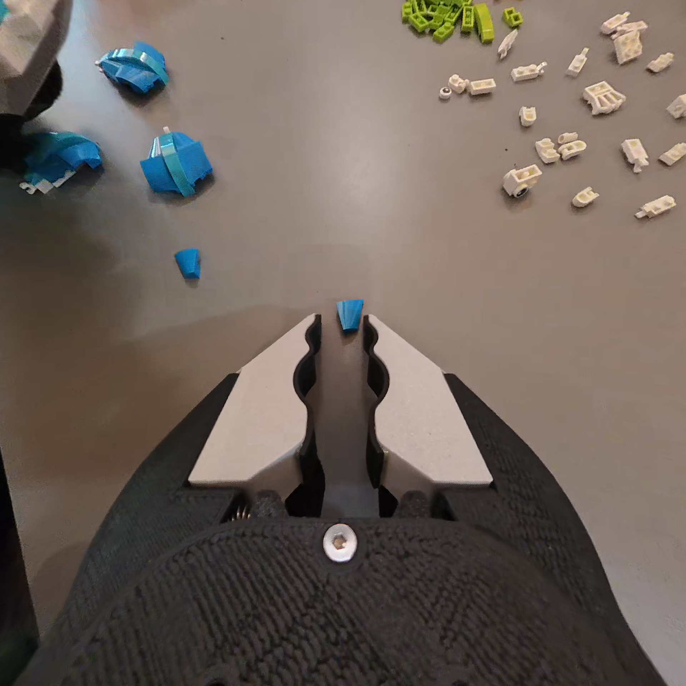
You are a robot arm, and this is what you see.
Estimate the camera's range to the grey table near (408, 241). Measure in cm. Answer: The grey table near (408, 241) sits about 17.1 centimetres away.
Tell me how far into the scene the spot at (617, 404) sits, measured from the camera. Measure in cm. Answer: Approximately 13.9 centimetres.
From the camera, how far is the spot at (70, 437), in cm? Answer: That's 14.5 centimetres.
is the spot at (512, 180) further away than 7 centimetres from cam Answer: Yes
